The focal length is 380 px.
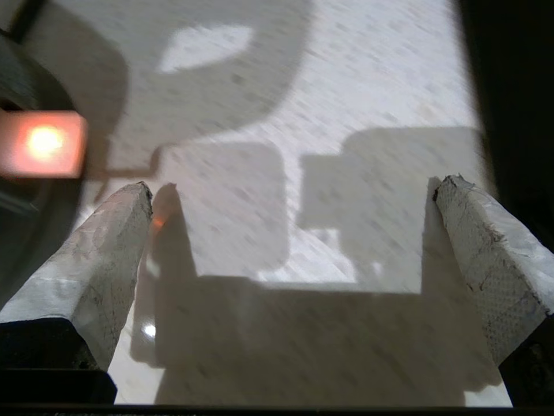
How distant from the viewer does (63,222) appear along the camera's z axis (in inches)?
5.01

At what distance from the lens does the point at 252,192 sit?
13.2 cm

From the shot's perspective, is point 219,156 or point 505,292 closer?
point 505,292

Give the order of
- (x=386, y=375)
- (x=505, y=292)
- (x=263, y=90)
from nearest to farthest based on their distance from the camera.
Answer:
1. (x=505, y=292)
2. (x=386, y=375)
3. (x=263, y=90)

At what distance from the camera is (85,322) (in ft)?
0.244

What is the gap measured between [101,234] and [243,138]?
0.214 feet

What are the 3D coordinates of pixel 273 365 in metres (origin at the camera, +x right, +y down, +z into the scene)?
(-0.001, 0.049, 0.114)

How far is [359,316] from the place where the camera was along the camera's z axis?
0.116 metres

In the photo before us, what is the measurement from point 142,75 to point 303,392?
0.132 m

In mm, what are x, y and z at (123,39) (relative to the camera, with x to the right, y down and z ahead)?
(-66, -72, 157)

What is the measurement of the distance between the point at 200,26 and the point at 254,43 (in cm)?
2.5

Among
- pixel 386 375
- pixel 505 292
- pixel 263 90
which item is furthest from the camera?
pixel 263 90

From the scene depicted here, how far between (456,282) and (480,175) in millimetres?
35

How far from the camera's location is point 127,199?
105 millimetres

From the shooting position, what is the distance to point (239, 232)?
12.8 cm

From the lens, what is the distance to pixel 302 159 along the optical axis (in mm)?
133

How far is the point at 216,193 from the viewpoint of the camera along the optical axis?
133 millimetres

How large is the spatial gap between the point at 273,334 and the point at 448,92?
101 mm

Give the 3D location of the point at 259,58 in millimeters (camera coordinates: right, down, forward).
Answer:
(-7, -58, 145)

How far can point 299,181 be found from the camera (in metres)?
0.131

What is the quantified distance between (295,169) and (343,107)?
29 millimetres

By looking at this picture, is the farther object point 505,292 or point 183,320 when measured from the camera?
point 183,320

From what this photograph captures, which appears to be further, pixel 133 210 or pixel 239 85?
pixel 239 85
